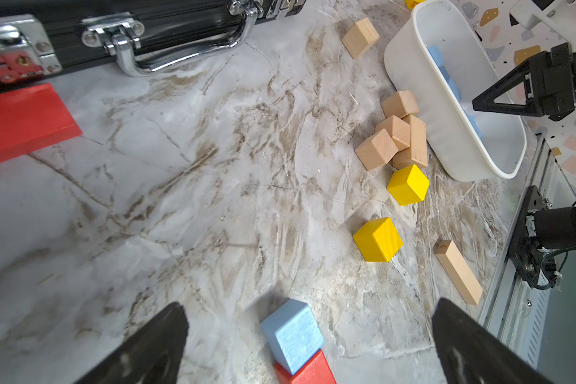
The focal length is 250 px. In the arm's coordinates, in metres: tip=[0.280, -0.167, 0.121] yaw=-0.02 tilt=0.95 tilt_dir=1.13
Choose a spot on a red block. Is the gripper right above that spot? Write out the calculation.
Red block: at (18, 121)
Spot straight below the gripper: (238, 294)
Offset right in the image ≈ -0.137 m
Offset up in the image ≈ 0.088 m
Image right, in the arm's axes = (cos(yaw), sin(yaw)) = (cos(-0.02), sin(-0.02)) = (1.000, -0.020)
Image up, in the arm's axes = (-sin(yaw), cos(yaw)) = (0.020, 1.000)
Move = offset right · image right + offset up · image up = -0.137 · (1.000, -0.020) + 0.088 · (0.020, 1.000) = (-0.135, 0.091) m
Target = tip + move = (0.280, -0.167) + (-0.135, 0.091) = (0.145, -0.076) m
Distance to move = √((-0.135)² + 0.091²) = 0.163 m
Lined up (within 0.02 m)? 0.163 ≥ 0.02, so no
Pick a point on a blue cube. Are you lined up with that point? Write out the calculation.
Blue cube: at (292, 332)
Spot straight below the gripper: (238, 294)
Offset right in the image ≈ 0.032 m
Offset up in the image ≈ -0.022 m
Image right, in the arm's axes = (cos(yaw), sin(yaw)) = (cos(-0.02), sin(-0.02)) = (1.000, -0.020)
Image up, in the arm's axes = (-sin(yaw), cos(yaw)) = (0.020, 1.000)
Move = offset right · image right + offset up · image up = 0.032 · (1.000, -0.020) + (-0.022) · (0.020, 1.000) = (0.032, -0.023) m
Target = tip + move = (0.280, -0.167) + (0.032, -0.023) = (0.312, -0.190) m
Distance to move = √(0.032² + (-0.023)²) = 0.039 m
Lined up (within 0.02 m)? 0.039 ≥ 0.02, so no
